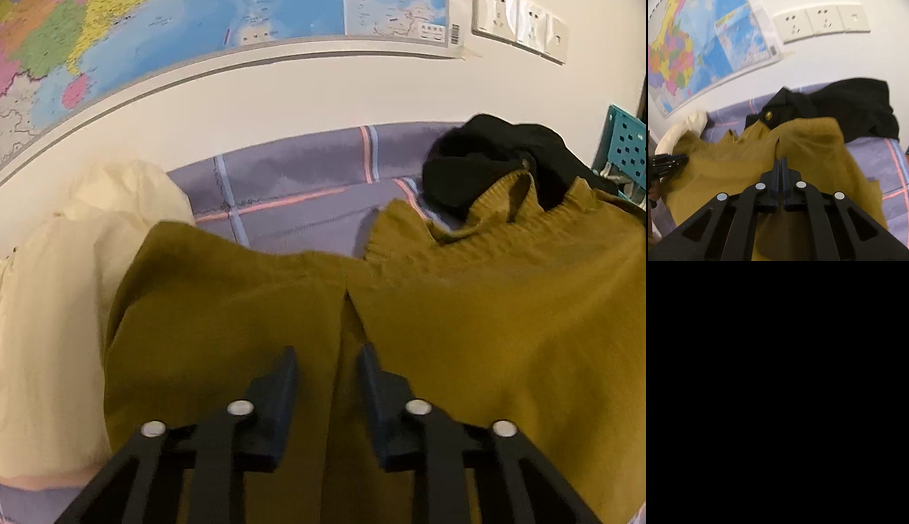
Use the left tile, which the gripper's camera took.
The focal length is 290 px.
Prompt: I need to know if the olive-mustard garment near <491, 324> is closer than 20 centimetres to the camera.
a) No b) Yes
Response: b) Yes

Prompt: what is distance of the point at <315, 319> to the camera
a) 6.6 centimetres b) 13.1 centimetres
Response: b) 13.1 centimetres

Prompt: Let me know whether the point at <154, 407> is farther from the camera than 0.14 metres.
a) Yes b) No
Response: b) No

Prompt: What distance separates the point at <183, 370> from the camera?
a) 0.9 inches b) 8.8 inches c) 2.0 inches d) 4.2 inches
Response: d) 4.2 inches

